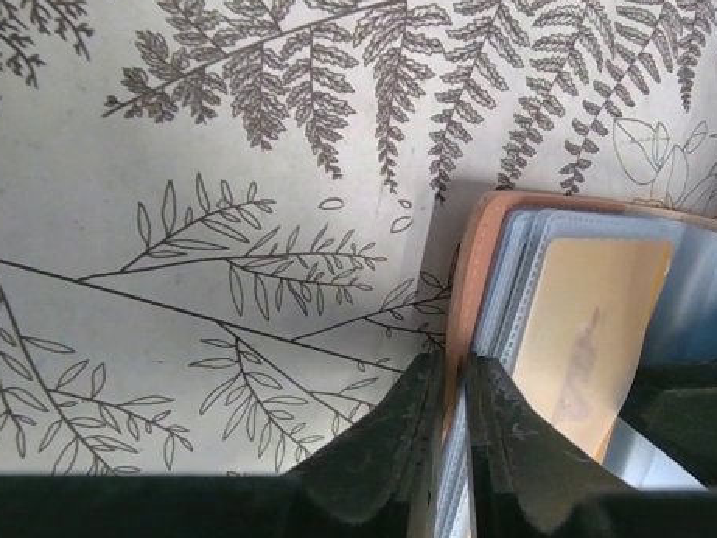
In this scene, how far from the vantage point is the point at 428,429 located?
113 mm

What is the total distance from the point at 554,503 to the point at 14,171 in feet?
0.286

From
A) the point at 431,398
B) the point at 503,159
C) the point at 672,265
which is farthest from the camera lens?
the point at 672,265

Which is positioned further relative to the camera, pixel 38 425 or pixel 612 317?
pixel 612 317

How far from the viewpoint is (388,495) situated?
74mm

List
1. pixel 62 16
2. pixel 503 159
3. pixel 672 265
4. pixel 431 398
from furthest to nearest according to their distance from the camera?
pixel 672 265 → pixel 503 159 → pixel 431 398 → pixel 62 16

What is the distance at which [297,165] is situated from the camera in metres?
0.124

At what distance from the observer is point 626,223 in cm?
15.4

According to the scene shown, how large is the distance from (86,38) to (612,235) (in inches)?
4.46

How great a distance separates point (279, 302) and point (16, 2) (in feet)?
0.204

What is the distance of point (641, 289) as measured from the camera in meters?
0.167

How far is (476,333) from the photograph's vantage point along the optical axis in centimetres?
14.5

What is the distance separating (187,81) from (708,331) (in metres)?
0.152

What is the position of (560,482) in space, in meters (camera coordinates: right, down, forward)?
(0.023, 0.025, 0.074)

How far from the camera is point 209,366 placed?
0.426ft

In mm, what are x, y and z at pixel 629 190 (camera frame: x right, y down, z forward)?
(72, -21, 169)

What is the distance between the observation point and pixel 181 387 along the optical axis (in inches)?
5.09

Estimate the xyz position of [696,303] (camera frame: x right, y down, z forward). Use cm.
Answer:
(9.5, 1.0, 17.6)

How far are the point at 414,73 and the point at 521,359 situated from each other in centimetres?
6.9

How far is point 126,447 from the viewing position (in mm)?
128

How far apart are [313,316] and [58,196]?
5.0 centimetres

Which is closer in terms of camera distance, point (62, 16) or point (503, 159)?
point (62, 16)

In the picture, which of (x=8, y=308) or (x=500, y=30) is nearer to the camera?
(x=8, y=308)
